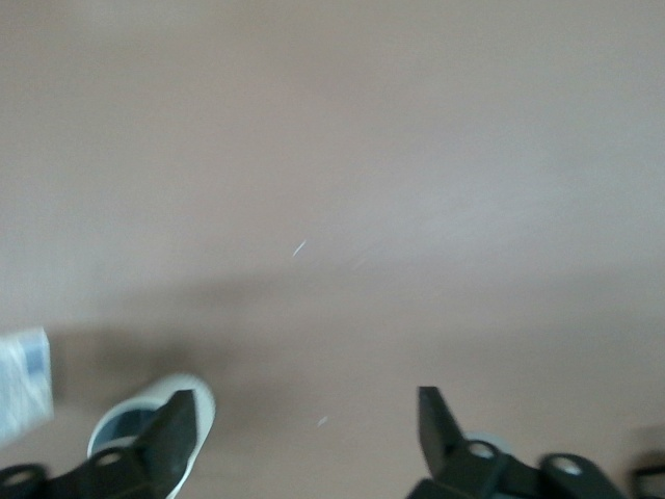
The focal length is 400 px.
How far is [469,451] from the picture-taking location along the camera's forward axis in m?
0.10

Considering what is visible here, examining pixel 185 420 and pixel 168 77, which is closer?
pixel 185 420

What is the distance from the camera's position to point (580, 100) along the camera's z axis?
46.1 cm

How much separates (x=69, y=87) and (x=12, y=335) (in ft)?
0.84

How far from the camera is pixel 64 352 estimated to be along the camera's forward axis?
0.40m

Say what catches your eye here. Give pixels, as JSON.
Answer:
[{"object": "cup", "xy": [135, 422]}]

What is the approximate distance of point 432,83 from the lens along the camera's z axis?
0.45m

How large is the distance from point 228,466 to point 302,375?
0.387 feet

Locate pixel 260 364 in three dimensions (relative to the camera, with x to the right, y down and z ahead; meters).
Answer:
(-0.078, 0.117, 0.417)

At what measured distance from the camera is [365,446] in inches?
16.65

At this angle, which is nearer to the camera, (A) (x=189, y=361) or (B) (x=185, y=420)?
(B) (x=185, y=420)

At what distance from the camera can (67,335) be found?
40.1 cm

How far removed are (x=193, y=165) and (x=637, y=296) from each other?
1.691ft

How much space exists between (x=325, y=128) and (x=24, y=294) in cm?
35.1

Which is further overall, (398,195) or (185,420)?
(398,195)

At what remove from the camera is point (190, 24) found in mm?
427

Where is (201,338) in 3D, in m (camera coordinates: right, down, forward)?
(-0.138, 0.090, 0.412)

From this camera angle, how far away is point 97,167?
412mm
